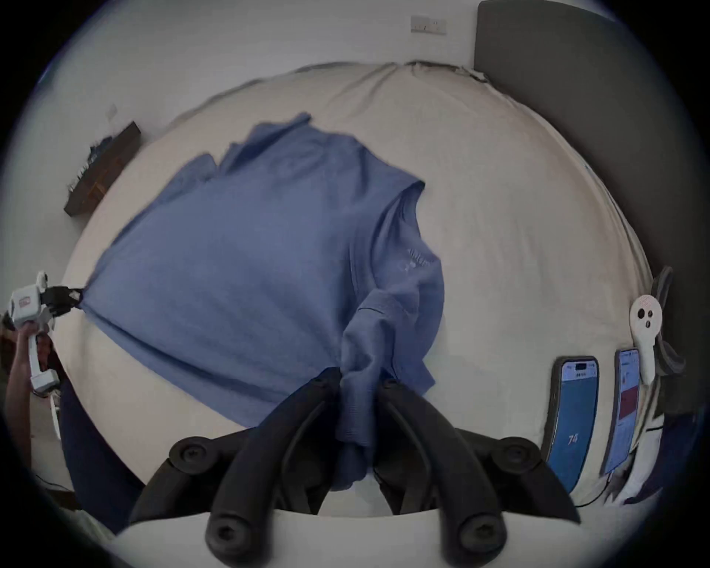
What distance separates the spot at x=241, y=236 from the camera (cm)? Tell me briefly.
Seen from the camera, the spot at x=241, y=236 lies at a depth of 20.0 centimeters.
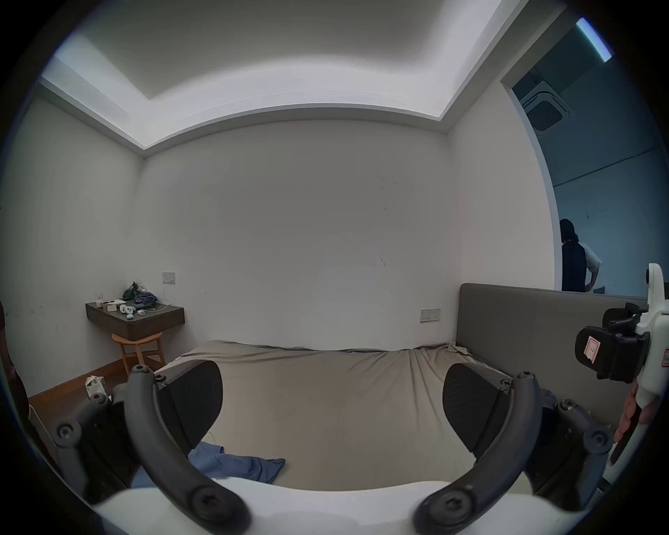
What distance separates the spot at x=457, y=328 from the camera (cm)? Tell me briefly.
Seen from the camera, the spot at x=457, y=328 lies at a depth of 133.6 centimeters.
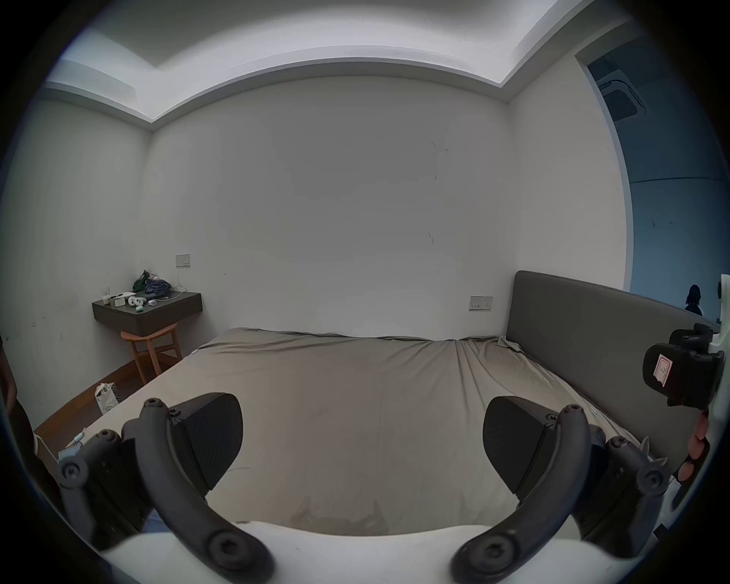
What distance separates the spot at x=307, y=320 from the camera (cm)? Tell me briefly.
Seen from the camera, the spot at x=307, y=320 lies at a depth of 135.8 centimeters.
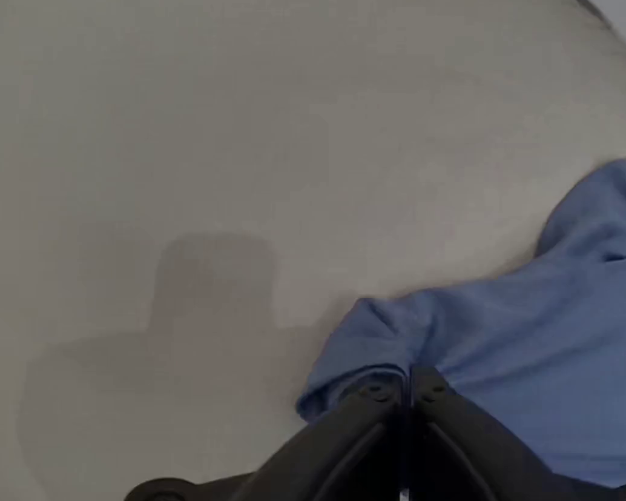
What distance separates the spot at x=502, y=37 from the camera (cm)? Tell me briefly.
Seen from the camera, the spot at x=502, y=37 lies at a depth of 30.7 centimeters.
